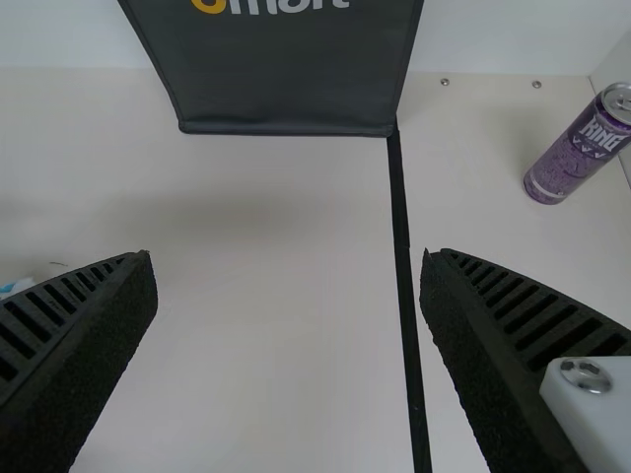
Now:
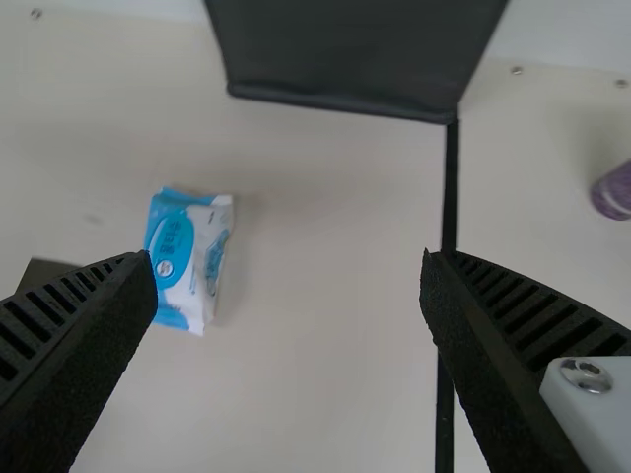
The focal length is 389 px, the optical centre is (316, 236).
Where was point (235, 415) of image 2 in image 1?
[216, 435]
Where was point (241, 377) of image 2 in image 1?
[218, 397]
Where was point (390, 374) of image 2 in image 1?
[361, 374]
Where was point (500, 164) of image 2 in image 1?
[439, 166]
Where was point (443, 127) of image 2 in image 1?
[384, 139]
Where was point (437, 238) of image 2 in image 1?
[390, 241]
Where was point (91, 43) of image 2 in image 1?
[42, 97]
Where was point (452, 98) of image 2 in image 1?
[388, 112]
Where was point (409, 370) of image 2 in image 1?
[378, 367]
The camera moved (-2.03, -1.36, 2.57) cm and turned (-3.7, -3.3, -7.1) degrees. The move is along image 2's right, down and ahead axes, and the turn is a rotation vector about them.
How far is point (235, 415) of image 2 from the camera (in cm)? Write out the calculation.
Same point in image 1: (216, 435)
Lens distortion: small
With the camera's turn undone = (216, 435) rotated by (3.7, 3.3, 7.1) degrees = (221, 390)
Shift in y = 390 - 415 = -25 px
Pixels from centre = 390 - 236 = 154 px
Depth = (focal length × move down - pixels from centre × move ahead) / shift = (389 × (-1.36) - 154 × 2.57) / (-25) = (-529.04 - 395.78) / (-25) = -924.82 / (-25) = 37.0 cm
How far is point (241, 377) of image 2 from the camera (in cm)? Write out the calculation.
Same point in image 1: (218, 397)
Lens distortion: small
With the camera's turn undone = (218, 397) rotated by (3.7, 3.3, 7.1) degrees = (227, 355)
Shift in y = 355 - 377 = -22 px
Pixels from centre = 355 - 236 = 119 px
Depth = (focal length × move down - pixels from centre × move ahead) / shift = (389 × (-1.36) - 119 × 2.57) / (-22) = (-529.04 - 305.83) / (-22) = -834.87 / (-22) = 37.9 cm
